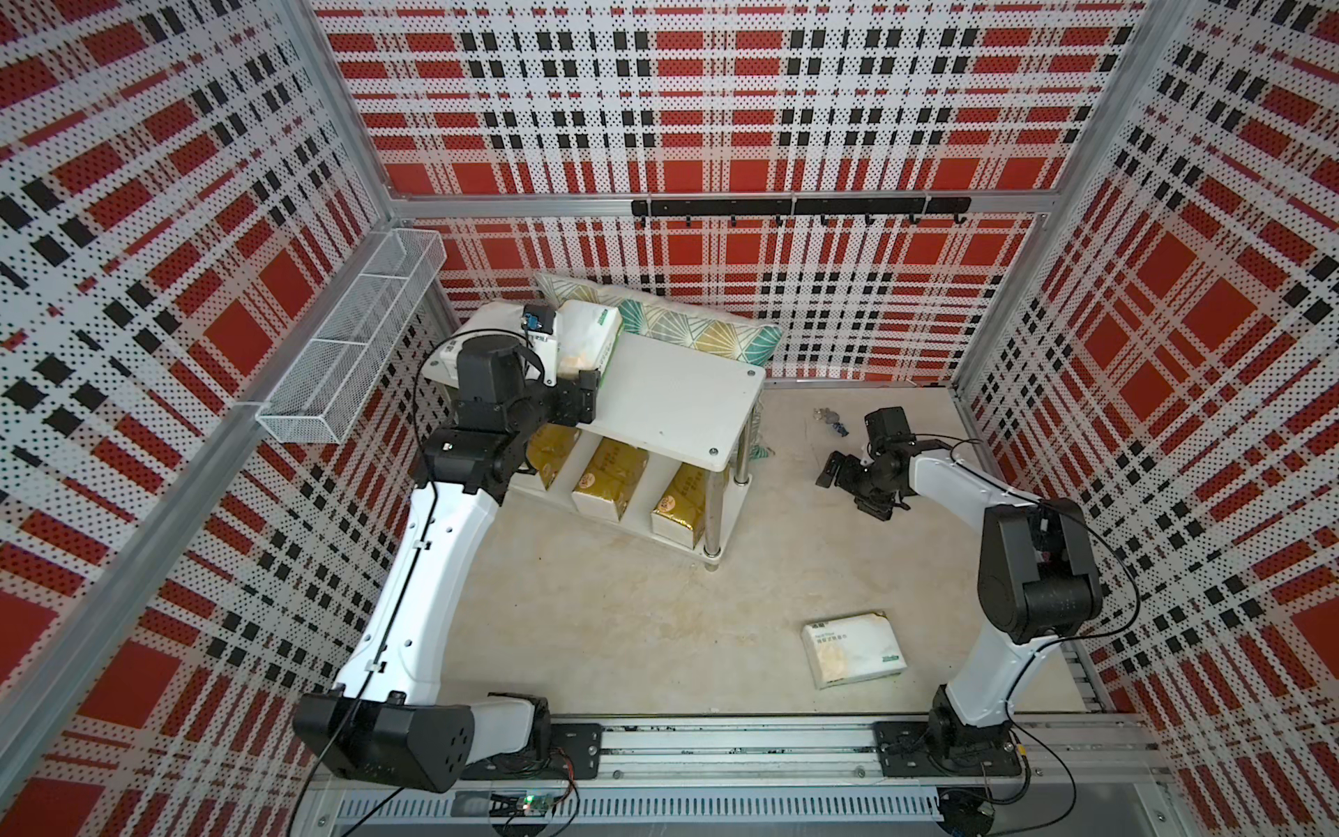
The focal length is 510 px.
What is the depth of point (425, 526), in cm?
44.7
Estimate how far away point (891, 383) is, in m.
1.264
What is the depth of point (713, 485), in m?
0.726
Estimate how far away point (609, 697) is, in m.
0.809
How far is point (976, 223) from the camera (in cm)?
96.9
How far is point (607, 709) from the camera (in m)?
0.789
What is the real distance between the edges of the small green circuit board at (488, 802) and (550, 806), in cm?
10.8
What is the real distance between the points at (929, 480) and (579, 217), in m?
0.763
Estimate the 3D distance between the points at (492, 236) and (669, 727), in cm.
92.0
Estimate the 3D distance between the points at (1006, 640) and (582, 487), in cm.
64.3
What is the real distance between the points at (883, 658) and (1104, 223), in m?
0.796
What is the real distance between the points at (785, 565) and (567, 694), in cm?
43.1
